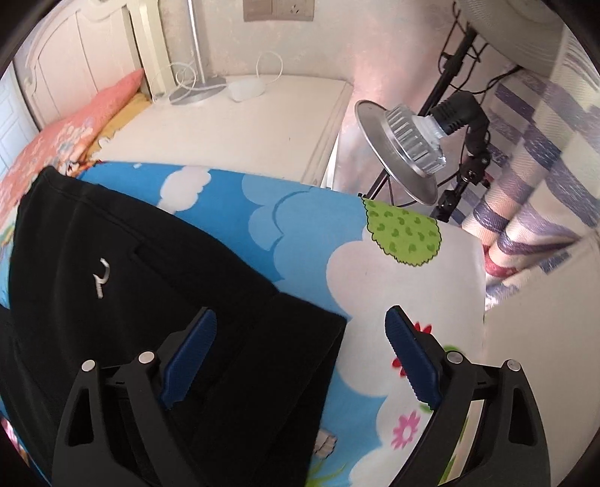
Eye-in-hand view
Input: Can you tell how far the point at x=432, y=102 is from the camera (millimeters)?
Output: 306 millimeters.
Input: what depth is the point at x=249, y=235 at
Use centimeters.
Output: 19.3 centimeters.
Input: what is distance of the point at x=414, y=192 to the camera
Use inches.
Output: 10.1 inches.
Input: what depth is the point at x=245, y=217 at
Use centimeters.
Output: 20.1 centimeters.
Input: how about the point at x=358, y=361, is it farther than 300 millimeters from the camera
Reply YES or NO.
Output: NO.
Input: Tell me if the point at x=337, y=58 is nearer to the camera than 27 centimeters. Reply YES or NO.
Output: NO.
